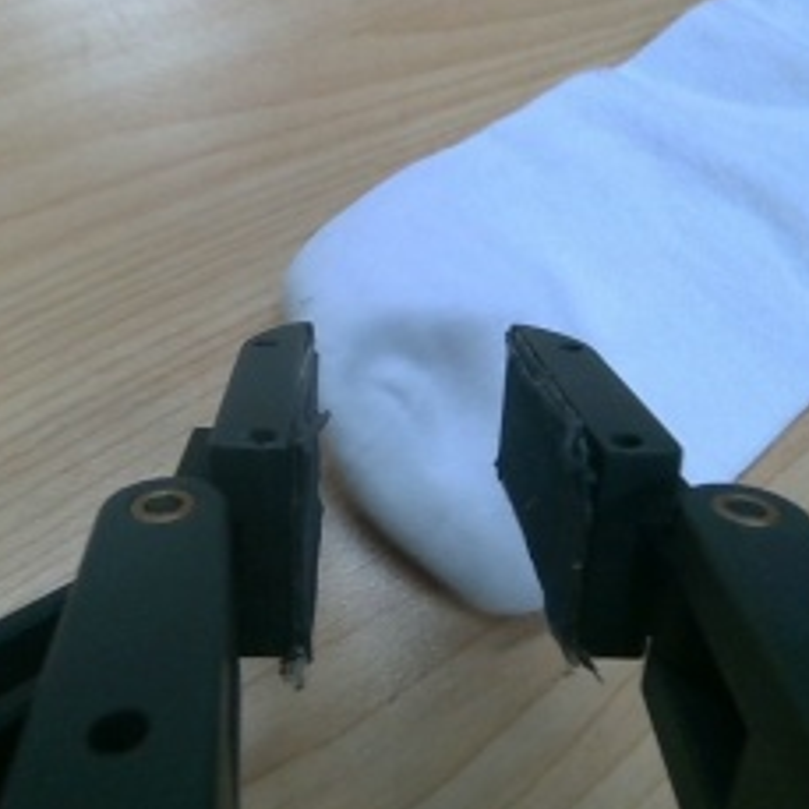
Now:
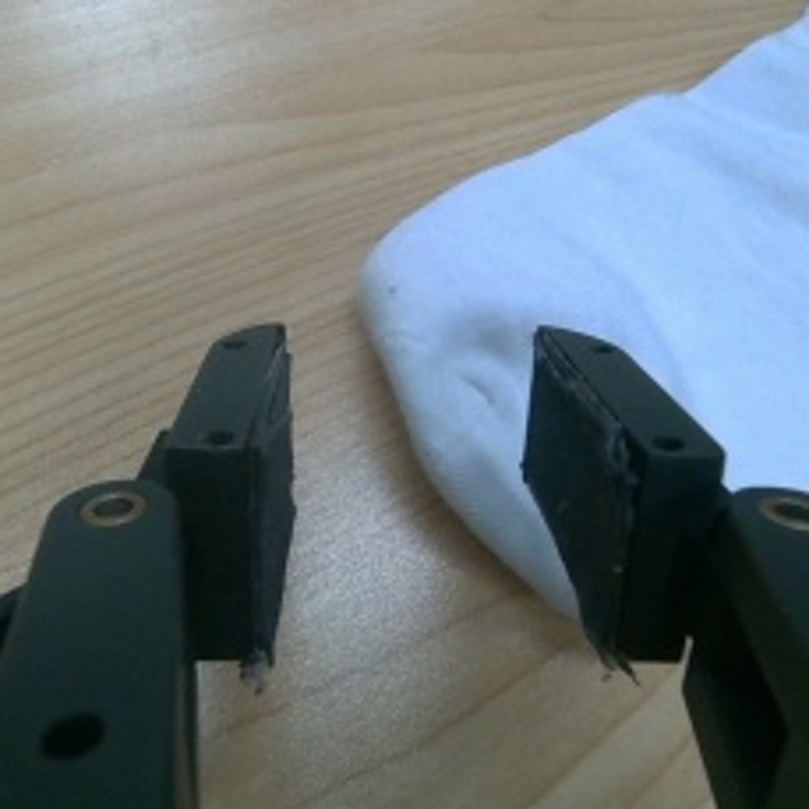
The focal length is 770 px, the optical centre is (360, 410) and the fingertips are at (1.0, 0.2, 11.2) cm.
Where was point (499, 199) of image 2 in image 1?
[425, 193]
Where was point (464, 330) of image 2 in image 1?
[379, 335]
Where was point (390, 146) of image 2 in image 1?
[320, 140]
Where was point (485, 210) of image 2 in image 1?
[411, 205]
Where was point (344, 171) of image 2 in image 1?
[273, 169]
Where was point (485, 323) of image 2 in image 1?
[401, 327]
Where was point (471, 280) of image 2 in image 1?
[390, 282]
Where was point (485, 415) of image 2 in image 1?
[399, 417]
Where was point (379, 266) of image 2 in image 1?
[303, 269]
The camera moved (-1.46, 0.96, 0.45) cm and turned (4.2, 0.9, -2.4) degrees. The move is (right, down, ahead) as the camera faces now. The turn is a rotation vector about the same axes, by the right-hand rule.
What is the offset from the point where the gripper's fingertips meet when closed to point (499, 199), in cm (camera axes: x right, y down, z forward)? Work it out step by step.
In image 1: (425, 193)
Lens distortion: small
Without the rotation = (425, 193) rotated by (-4.2, -0.9, 2.4) degrees = (419, 256)
Parallax in x = 419 - 499 = -80 px
Pixels from centre = 419 - 360 = 59 px
Depth = (focal length * move right - pixels from centre * move ahead) / parallax = (770 * (-1.46) - 59 * 0.45) / (-80) = (-1124.2 - 26.55) / (-80) = -1150.75 / (-80) = 14.4 cm
Right of the camera = (x - centre x) * depth / focal length = (499 - 360) * 14.4 / 770 = 2.6 cm
Down from the camera = (y - centre y) * depth / focal length = (199 - 410) * 14.4 / 770 = -3.9 cm
From the fingertips = (right, down, depth) - fingertips = (2.6, -3.9, 14.4) - (1.0, 0.2, 11.2) = (1.6, -4.1, 3.2) cm
Between the fingers? no
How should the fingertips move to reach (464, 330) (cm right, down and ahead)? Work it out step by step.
In image 1: (379, 335)
Lens distortion: small
Without the rotation = (379, 335) rotated by (-4.2, -0.9, 2.4) degrees = (369, 392)
Parallax in x = 369 - 464 = -95 px
Pixels from centre = 369 - 360 = 9 px
Depth = (focal length * move right - pixels from centre * move ahead) / parallax = (770 * (-1.46) - 9 * 0.45) / (-95) = (-1124.2 - 4.05) / (-95) = -1128.25 / (-95) = 11.9 cm
Right of the camera = (x - centre x) * depth / focal length = (464 - 360) * 11.9 / 770 = 1.6 cm
Down from the camera = (y - centre y) * depth / focal length = (330 - 410) * 11.9 / 770 = -1.2 cm
From the fingertips = (right, down, depth) - fingertips = (1.6, -1.2, 11.9) - (1.0, 0.2, 11.2) = (0.6, -1.4, 0.7) cm
Between the fingers? maybe
